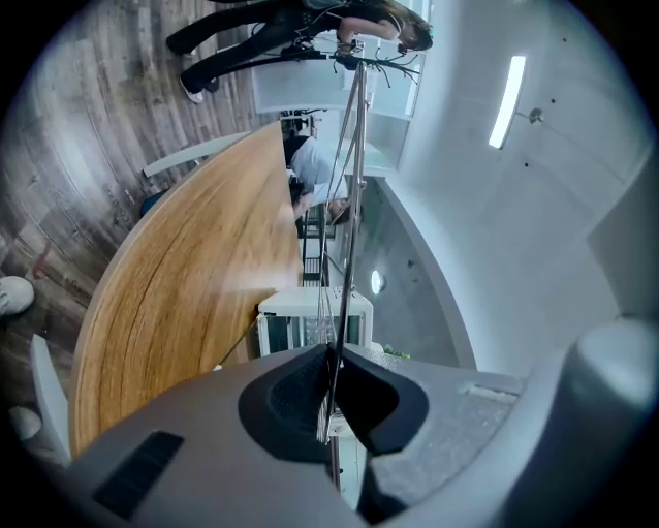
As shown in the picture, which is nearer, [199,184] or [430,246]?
[199,184]

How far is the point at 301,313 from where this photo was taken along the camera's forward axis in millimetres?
327

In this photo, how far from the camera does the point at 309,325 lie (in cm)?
57.5

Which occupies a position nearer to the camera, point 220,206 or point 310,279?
point 220,206

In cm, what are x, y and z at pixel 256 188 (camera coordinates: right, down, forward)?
(-18.5, -19.3, 35.4)

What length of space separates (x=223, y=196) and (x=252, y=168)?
0.15 metres

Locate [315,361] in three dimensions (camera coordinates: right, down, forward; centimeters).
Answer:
(-0.8, 5.9, 8.6)

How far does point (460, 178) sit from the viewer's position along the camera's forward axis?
1.97 m

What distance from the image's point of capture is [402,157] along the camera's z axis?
230.1cm

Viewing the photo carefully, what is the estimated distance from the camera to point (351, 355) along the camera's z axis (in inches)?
3.28

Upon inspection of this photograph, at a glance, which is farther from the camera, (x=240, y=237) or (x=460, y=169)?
(x=460, y=169)

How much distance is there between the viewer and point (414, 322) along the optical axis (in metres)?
3.33

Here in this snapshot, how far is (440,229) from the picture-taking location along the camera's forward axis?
76.15 inches

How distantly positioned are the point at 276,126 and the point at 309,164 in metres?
0.69

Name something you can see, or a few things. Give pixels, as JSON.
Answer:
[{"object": "rack", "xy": [317, 270]}]

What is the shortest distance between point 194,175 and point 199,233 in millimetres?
79

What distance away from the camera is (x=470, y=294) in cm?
130.0

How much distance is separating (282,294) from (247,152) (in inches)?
14.48
